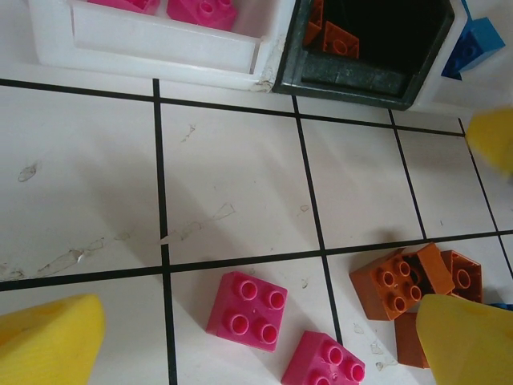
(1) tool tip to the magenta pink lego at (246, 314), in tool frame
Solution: Left 6 mm / down 48 mm / forward 42 mm.
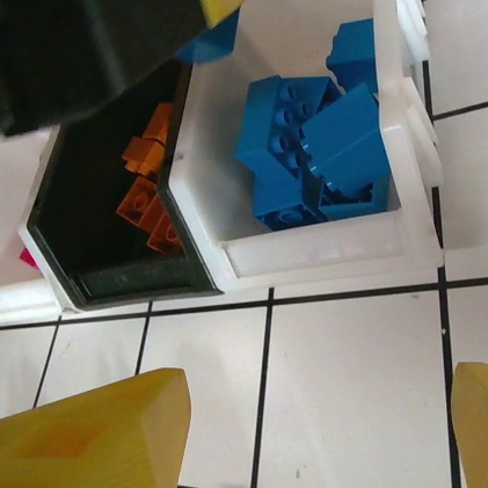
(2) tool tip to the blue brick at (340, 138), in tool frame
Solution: Right 12 mm / up 11 mm / forward 142 mm.
